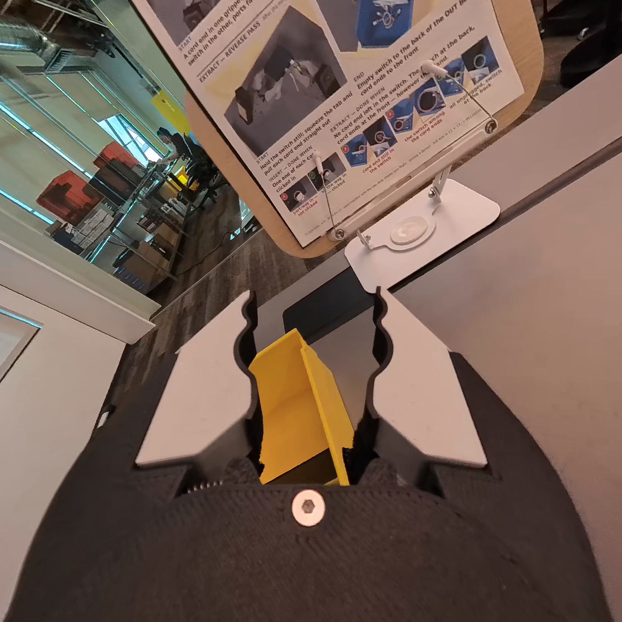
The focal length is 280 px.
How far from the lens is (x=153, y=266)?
3171mm

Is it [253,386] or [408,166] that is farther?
[408,166]

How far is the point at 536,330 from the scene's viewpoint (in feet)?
0.94

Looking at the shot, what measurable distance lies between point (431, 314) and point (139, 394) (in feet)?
1.17

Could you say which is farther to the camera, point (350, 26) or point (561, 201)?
point (561, 201)

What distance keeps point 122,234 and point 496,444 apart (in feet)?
15.68

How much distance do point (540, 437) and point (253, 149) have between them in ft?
1.33

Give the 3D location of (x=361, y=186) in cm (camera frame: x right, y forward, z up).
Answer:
(6.0, 32.6, 14.5)

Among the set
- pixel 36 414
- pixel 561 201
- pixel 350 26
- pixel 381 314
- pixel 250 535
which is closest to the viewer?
pixel 250 535

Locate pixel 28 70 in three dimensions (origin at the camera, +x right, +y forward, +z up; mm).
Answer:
(-4464, 4560, 3794)

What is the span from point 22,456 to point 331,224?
2.85m

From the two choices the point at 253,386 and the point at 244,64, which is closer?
the point at 253,386

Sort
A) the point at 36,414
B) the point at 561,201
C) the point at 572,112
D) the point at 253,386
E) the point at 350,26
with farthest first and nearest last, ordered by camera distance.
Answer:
the point at 36,414 → the point at 572,112 → the point at 561,201 → the point at 350,26 → the point at 253,386

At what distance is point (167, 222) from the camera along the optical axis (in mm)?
4042

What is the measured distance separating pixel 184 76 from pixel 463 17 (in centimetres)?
28.1

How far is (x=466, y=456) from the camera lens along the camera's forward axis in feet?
0.20

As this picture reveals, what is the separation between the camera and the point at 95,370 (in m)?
2.72

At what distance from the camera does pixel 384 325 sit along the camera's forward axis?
0.10m

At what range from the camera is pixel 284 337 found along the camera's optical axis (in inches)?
13.85

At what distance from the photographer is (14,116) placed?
12.562 feet

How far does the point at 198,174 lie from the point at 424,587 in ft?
17.91

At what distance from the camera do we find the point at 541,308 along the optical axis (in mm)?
293

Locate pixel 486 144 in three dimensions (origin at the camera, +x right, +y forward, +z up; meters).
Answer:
(0.991, 1.549, 0.934)
